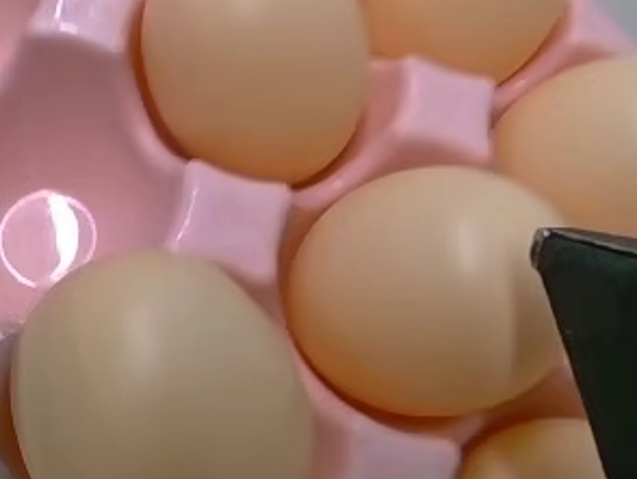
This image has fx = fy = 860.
Prompt: how far past the spot at (161, 272) is the spot at (525, 98), depth-wise
Options: 46 millimeters | 25 millimeters
Response: 46 millimeters

Prompt: At what distance from the camera does the spot at (440, 259) appear?
Options: 82 millimeters | 125 millimeters
Response: 125 millimeters

Prompt: Is the spot at (274, 198) less than 70 millimeters from the camera?
Options: Yes | No
Response: No

Prompt: The spot at (436, 386) vs the spot at (46, 469), which is nearer the lens?
Options: the spot at (436, 386) | the spot at (46, 469)
Response: the spot at (46, 469)

Prompt: How much distance lies between the spot at (440, 259) and the spot at (436, 386), point to point?
Response: 18 millimeters.

